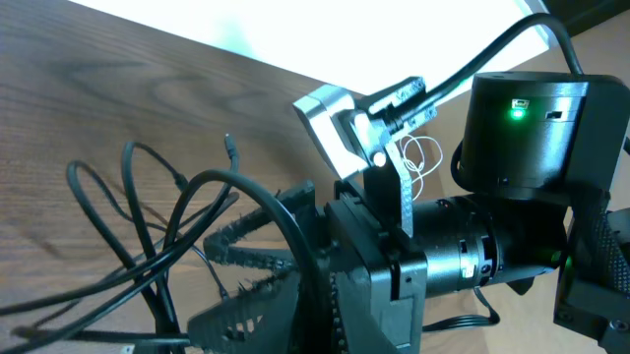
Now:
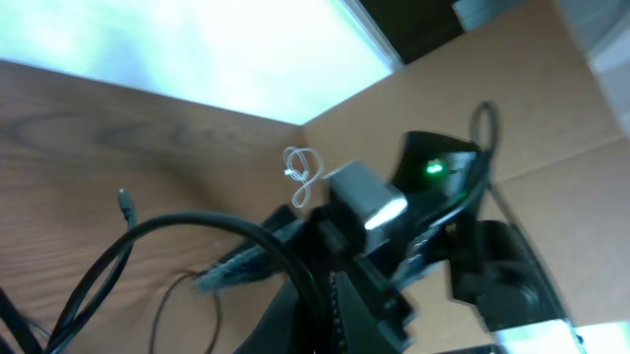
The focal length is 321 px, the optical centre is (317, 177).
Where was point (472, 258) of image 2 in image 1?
moved
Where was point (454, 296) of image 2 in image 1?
moved
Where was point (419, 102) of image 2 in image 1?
hidden
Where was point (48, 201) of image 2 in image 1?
[167, 153]
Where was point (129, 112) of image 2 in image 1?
[247, 81]
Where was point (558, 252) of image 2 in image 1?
out of view
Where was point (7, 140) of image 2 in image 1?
[143, 95]
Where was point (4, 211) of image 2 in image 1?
[133, 157]
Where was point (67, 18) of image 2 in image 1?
out of view
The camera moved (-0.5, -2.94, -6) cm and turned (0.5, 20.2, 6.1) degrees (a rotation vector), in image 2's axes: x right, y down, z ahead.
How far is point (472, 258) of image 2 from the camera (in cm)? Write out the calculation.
In image 1: it moved, so can't triangulate
Estimated depth ≈ 25.0 cm
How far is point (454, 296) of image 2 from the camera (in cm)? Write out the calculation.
In image 1: it moved, so can't triangulate
Estimated depth ≈ 25.9 cm
